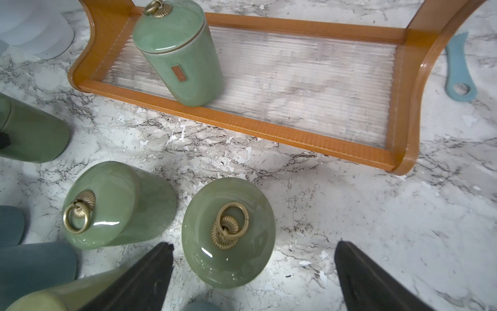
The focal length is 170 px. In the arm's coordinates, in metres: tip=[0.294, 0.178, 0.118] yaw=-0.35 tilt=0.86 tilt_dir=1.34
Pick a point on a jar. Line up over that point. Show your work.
Jar: pixel (228, 244)
Going straight down, the gripper lands at: (255, 248)
Gap right in the image ~ -0.017 m
Gap up in the image ~ 0.002 m
Image right, in the arm's axes = (cos(yaw), sin(yaw)) = (cos(-0.35), sin(-0.35)) = (0.939, -0.343)
Image up, in the arm's axes = (-sin(yaw), cos(yaw)) = (0.343, 0.939)
Move = gap right * image right + gap up * image up = -0.017 * (0.939, -0.343) + 0.002 * (0.343, 0.939) = (-0.015, 0.008) m
New position = tip + move = (0.294, 0.178) + (-0.015, 0.008) = (0.279, 0.186) m
Distance to move = sqrt((-0.015)**2 + 0.008**2) = 0.017 m
Lined up already (within 0.02 m)? 0.017 < 0.02, so yes
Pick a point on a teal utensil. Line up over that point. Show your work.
Teal utensil: pixel (454, 71)
Going straight down, the gripper lands at: (255, 248)
Gap right in the image ~ 0.254 m
Gap up in the image ~ 0.191 m
Image right, in the arm's axes = (cos(yaw), sin(yaw)) = (cos(-0.35), sin(-0.35)) = (0.939, -0.343)
Image up, in the arm's axes = (-sin(yaw), cos(yaw)) = (0.343, 0.939)
Move = gap right * image right + gap up * image up = 0.254 * (0.939, -0.343) + 0.191 * (0.343, 0.939) = (0.304, 0.092) m
New position = tip + move = (0.294, 0.178) + (0.304, 0.092) = (0.598, 0.270) m
Distance to move = sqrt(0.304**2 + 0.092**2) = 0.318 m
Lined up already (within 0.02 m)? 0.318 >= 0.02, so no
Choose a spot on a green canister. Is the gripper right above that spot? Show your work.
Green canister: pixel (171, 33)
Going straight down, the gripper lands at: (255, 248)
Gap right in the image ~ -0.078 m
Gap up in the image ~ 0.176 m
Image right, in the arm's axes = (cos(yaw), sin(yaw)) = (cos(-0.35), sin(-0.35)) = (0.939, -0.343)
Image up, in the arm's axes = (-sin(yaw), cos(yaw)) = (0.343, 0.939)
Move = gap right * image right + gap up * image up = -0.078 * (0.939, -0.343) + 0.176 * (0.343, 0.939) = (-0.013, 0.192) m
New position = tip + move = (0.294, 0.178) + (-0.013, 0.192) = (0.281, 0.370) m
Distance to move = sqrt((-0.013)**2 + 0.192**2) = 0.192 m
Lined up (within 0.02 m)? 0.192 >= 0.02, so no
